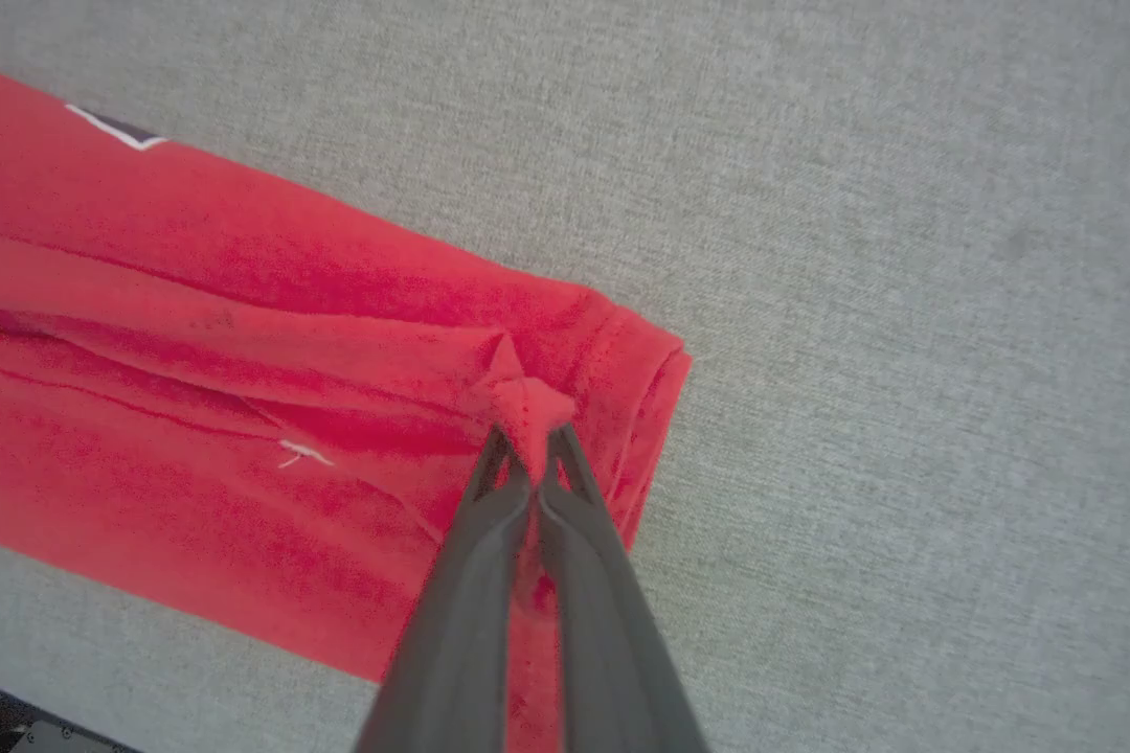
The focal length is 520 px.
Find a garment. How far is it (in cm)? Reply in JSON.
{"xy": [156, 313], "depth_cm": 12.4}
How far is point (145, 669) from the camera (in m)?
0.155
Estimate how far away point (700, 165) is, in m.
0.136
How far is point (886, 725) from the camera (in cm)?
13.1
